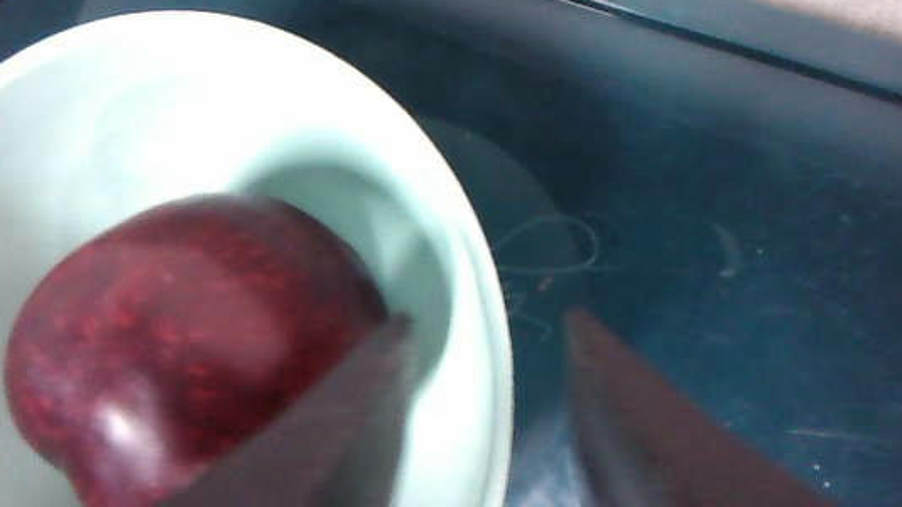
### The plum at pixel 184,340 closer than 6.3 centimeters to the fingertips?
yep

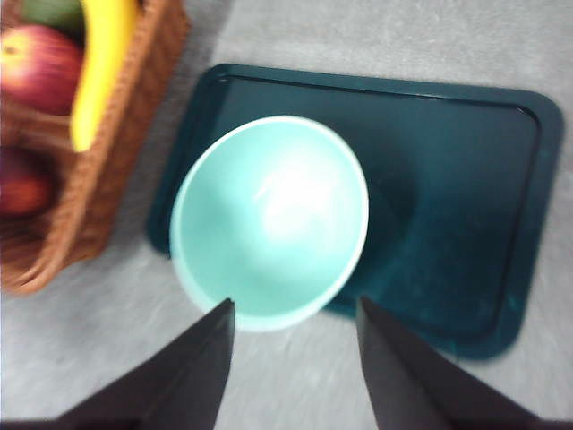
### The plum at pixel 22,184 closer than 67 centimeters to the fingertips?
yep

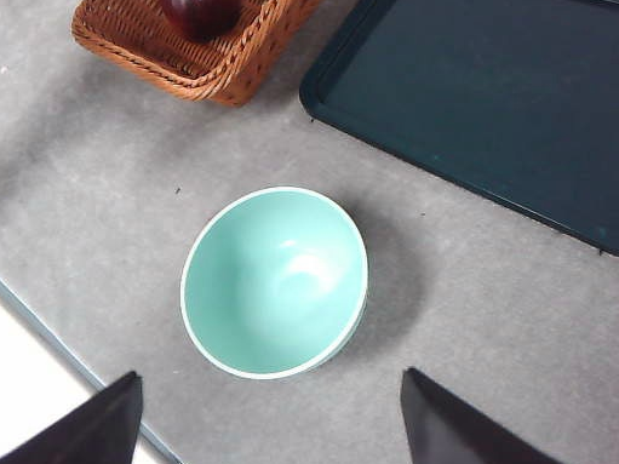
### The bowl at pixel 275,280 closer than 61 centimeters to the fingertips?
yep

